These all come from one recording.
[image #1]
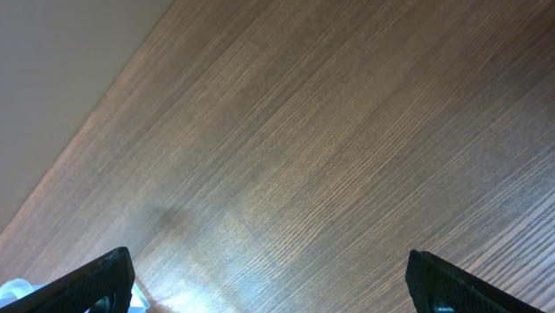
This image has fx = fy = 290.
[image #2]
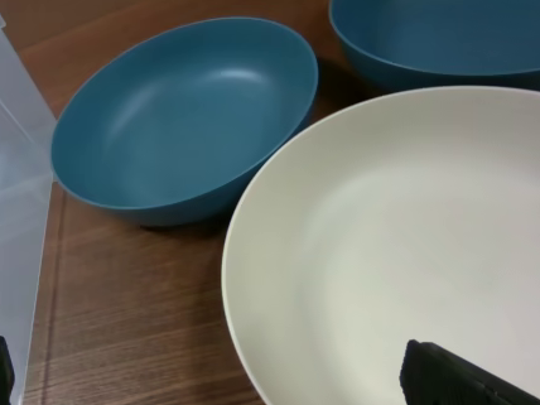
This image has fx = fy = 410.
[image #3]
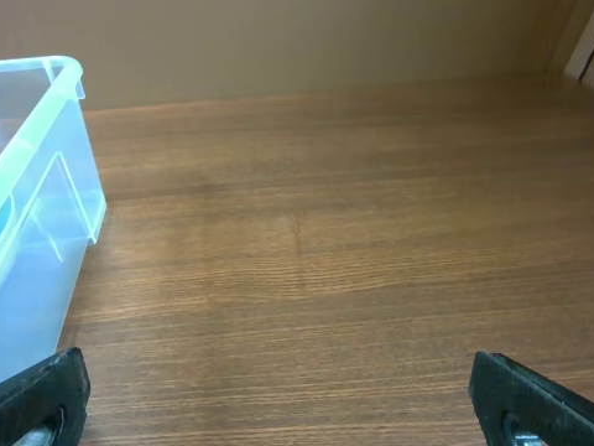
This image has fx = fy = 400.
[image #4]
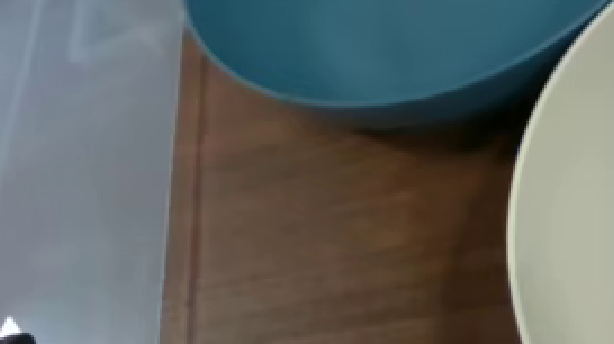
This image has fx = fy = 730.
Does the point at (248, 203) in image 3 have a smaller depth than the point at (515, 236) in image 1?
No.
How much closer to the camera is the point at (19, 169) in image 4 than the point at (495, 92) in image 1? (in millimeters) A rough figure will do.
70 mm.
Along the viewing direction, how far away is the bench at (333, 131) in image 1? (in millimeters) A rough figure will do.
Roughly 340 mm.
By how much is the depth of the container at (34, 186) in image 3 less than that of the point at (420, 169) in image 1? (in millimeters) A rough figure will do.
51 mm.
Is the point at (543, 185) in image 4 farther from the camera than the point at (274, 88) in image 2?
No.
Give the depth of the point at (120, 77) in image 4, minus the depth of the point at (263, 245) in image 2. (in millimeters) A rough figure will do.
74 mm.
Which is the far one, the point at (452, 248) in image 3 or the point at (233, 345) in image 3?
The point at (452, 248) in image 3.
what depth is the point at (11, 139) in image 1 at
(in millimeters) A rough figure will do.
Roughly 419 mm.
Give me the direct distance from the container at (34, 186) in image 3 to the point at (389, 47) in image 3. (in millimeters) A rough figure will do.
Roughly 519 mm.
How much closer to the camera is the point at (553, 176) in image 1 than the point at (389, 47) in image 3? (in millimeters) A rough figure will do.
332 mm.
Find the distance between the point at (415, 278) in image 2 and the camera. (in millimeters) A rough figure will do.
Roughly 223 mm.
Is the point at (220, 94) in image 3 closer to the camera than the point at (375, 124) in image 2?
No.
